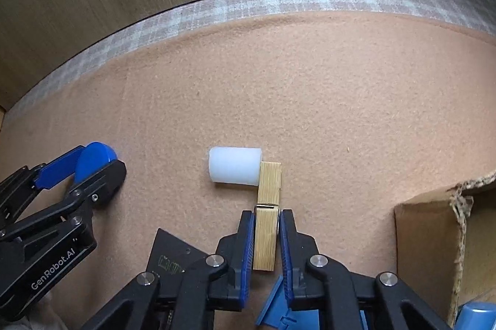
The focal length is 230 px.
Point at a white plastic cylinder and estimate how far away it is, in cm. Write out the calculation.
Position in the image: (229, 165)
Endpoints: (208, 164), (259, 167)
Apparent span = √((259 - 208)² + (167 - 164)²) = 51 px
Real span ≈ 2.8 cm
Depth = focal length · real span / apparent span = 230 · 2.8 / 51 = 12.6 cm
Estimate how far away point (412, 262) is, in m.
0.097
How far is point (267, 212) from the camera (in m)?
0.113
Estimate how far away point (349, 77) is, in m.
0.139
